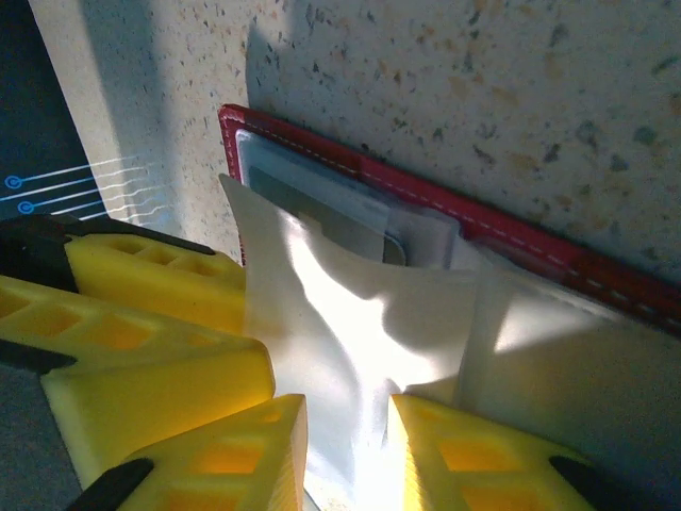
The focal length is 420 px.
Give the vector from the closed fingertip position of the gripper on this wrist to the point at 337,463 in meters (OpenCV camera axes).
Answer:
(-0.003, 0.031, 0.040)

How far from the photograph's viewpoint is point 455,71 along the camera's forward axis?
0.06 metres

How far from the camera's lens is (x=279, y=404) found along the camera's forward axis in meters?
0.08

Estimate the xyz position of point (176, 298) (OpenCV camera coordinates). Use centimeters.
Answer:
(-4.4, 1.0, 10.9)

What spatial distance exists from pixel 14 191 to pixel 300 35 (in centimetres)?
63.9

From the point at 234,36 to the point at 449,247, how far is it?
85mm

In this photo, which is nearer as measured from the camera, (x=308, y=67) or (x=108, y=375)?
(x=108, y=375)

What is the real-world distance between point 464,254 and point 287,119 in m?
0.06

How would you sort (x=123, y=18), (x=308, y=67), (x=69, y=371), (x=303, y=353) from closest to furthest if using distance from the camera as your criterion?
(x=69, y=371), (x=308, y=67), (x=303, y=353), (x=123, y=18)

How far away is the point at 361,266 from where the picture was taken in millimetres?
81

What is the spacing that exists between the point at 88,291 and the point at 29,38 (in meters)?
0.56

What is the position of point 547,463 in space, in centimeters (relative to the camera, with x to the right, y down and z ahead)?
(3.0, 3.0, 6.1)

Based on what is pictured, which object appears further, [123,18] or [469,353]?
[123,18]

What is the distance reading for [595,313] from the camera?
0.174 feet

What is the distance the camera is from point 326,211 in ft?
0.29

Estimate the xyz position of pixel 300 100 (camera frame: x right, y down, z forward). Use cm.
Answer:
(-1.0, -3.7, 9.6)

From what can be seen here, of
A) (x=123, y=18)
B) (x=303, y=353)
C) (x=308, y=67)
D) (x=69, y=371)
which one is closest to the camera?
(x=69, y=371)

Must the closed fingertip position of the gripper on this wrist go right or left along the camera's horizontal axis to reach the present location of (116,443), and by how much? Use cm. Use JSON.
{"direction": "left", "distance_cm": 4.0}

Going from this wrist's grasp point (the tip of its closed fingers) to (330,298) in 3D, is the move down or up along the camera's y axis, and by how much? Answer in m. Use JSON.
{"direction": "up", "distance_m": 0.026}

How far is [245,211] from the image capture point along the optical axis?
101mm

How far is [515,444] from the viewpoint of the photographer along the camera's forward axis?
0.07 meters

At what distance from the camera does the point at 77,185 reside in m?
0.59

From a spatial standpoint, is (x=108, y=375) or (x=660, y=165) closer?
(x=660, y=165)

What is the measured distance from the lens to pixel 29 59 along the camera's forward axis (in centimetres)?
50.2

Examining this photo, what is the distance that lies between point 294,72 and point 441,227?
0.174ft

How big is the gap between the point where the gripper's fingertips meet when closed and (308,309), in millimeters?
26

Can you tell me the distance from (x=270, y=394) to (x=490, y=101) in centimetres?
6.9
